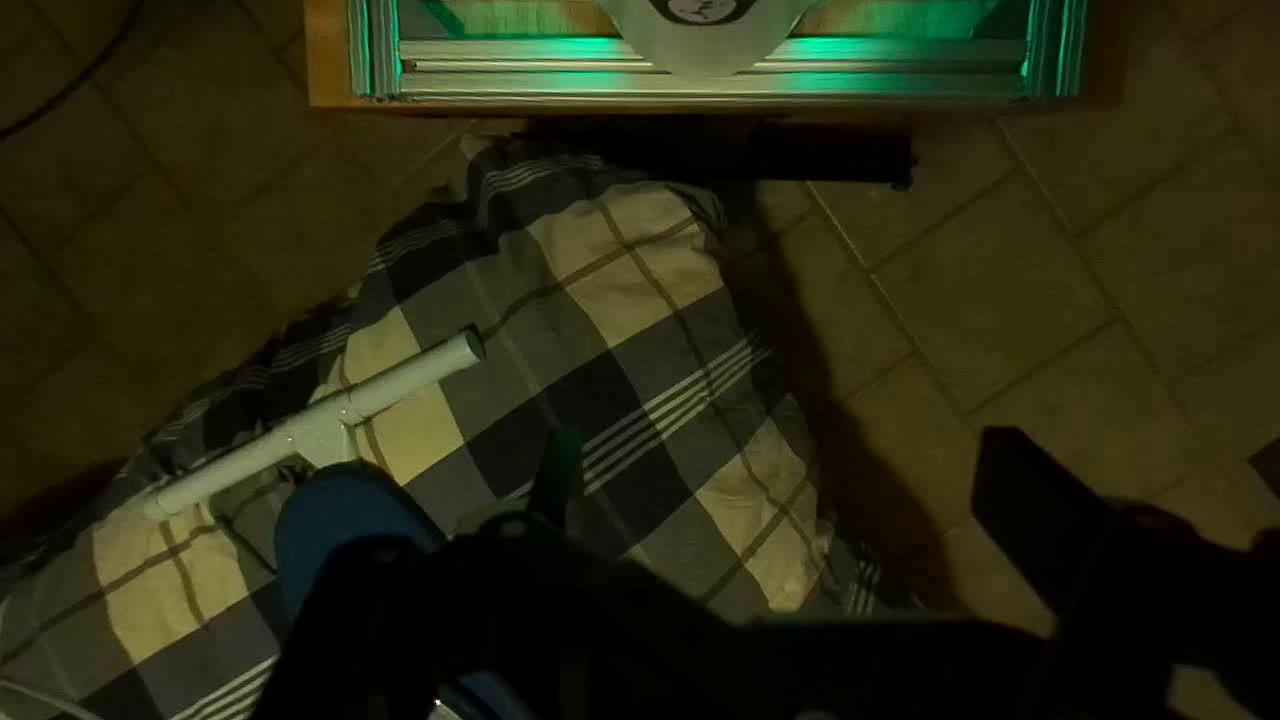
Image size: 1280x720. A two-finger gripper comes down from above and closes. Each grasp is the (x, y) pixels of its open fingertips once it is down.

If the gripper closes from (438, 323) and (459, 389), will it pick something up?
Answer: Yes

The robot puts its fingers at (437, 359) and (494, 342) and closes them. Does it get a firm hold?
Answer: No

